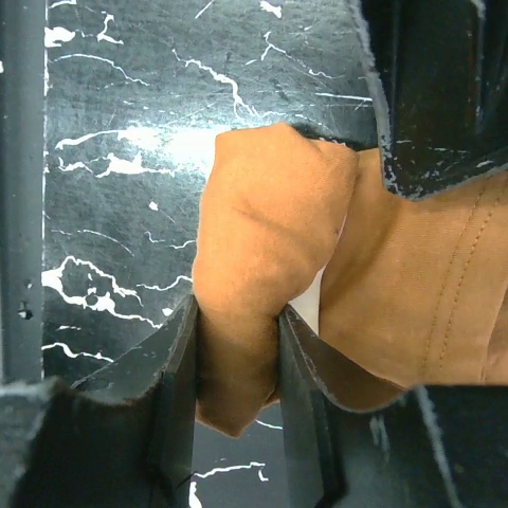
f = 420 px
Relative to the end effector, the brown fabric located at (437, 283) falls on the right.
